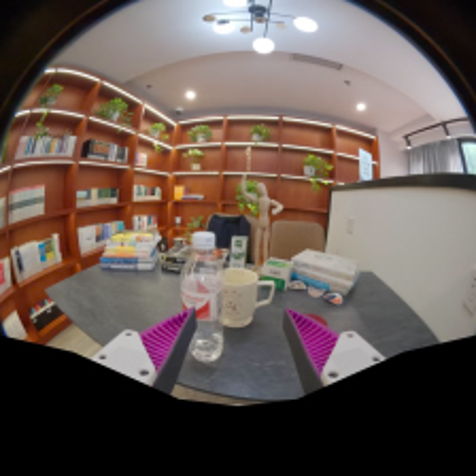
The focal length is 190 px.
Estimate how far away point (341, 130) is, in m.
2.10
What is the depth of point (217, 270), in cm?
25.1
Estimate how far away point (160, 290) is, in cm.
50.2
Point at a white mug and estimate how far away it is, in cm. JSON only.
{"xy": [241, 285], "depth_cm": 34.4}
